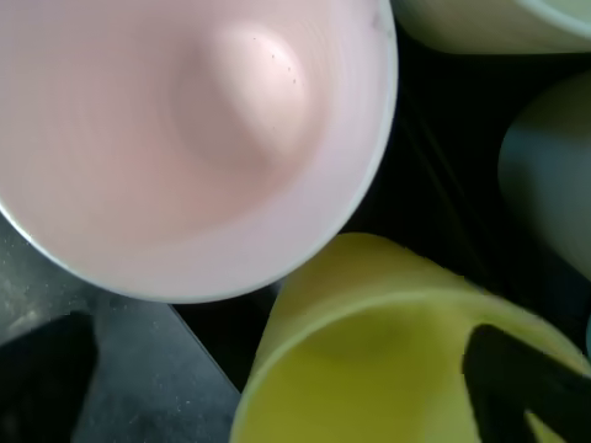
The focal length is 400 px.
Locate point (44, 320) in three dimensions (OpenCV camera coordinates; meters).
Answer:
(-0.112, 0.044, 0.168)

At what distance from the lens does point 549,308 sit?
0.170 m

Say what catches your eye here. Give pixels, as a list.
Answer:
- pink cup (169,135)

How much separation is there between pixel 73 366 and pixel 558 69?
17.9 cm

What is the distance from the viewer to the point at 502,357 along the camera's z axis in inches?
3.48

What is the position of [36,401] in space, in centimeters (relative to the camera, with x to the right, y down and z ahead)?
(-5.1, 3.5, 7.3)

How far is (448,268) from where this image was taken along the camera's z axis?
0.540 feet

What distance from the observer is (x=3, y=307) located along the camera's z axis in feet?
0.544

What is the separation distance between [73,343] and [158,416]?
4.52 inches

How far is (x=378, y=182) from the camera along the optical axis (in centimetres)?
15.8

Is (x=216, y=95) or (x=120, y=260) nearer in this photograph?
(x=120, y=260)

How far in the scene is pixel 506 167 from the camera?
0.484 feet

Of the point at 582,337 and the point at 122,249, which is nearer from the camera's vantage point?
the point at 122,249

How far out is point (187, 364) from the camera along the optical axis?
0.572ft

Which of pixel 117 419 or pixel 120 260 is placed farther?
pixel 117 419

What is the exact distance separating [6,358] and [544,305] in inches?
7.24

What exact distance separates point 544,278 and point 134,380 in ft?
0.589

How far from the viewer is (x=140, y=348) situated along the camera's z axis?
17.2 cm
